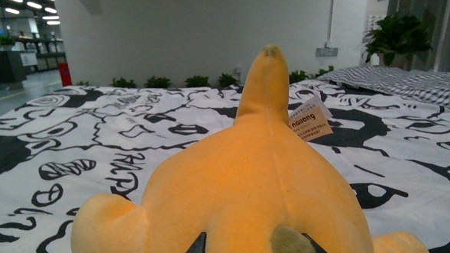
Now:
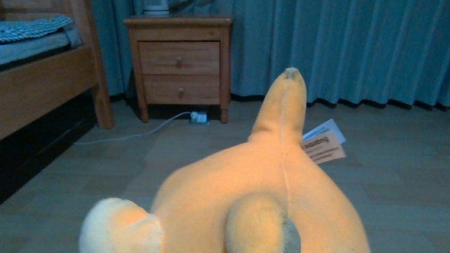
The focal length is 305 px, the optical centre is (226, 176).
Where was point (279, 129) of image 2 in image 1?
moved
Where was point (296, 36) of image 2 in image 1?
hidden
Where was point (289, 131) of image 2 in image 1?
moved
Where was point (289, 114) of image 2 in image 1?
moved
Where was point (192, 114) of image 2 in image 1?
hidden
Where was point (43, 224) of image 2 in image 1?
out of view
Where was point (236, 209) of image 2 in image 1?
moved
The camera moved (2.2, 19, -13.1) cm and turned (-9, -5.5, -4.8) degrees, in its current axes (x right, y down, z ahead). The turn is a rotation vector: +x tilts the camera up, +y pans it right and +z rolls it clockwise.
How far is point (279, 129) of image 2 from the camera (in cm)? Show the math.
Match in image 1: it moved, so can't triangulate
Estimated depth ≈ 18.9 cm
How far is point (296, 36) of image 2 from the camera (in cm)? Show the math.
Match in image 1: hidden, so can't triangulate
Estimated depth ≈ 161.7 cm
